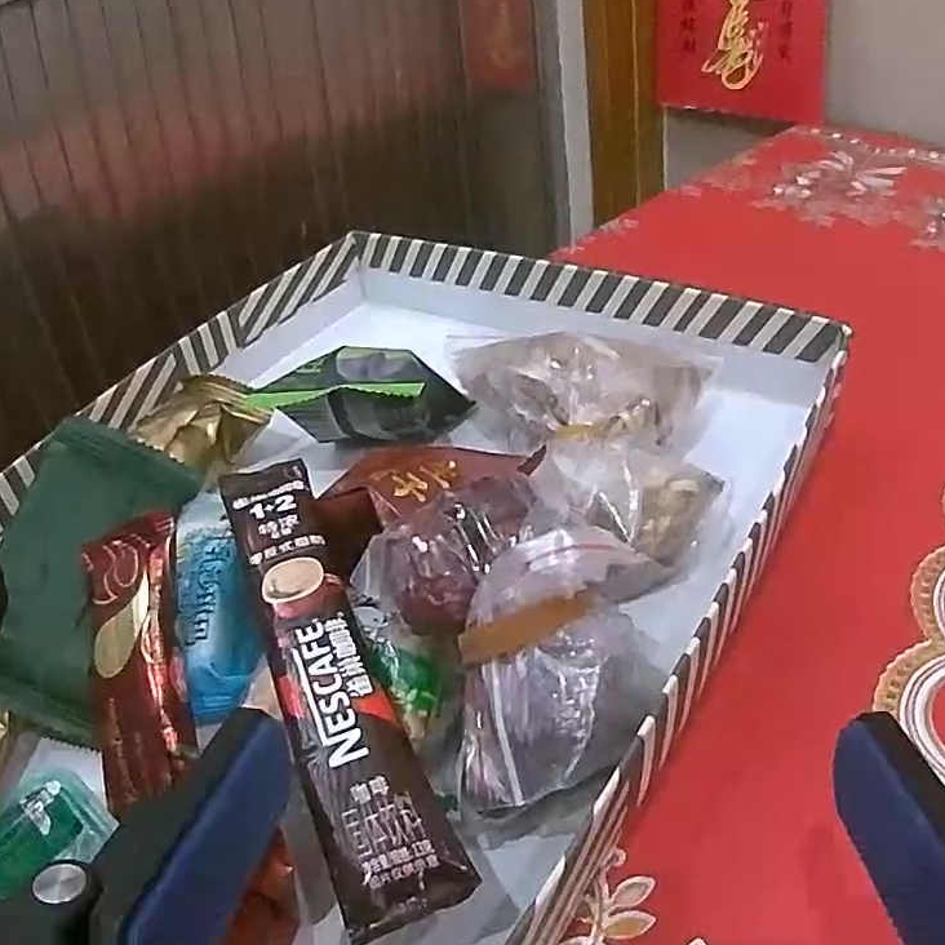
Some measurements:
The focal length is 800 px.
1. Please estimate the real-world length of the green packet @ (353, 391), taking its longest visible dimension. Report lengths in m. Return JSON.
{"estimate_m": 0.072}
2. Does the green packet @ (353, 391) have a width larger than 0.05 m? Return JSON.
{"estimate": false}
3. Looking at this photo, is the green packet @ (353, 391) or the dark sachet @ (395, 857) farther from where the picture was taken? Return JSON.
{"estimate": "green packet"}
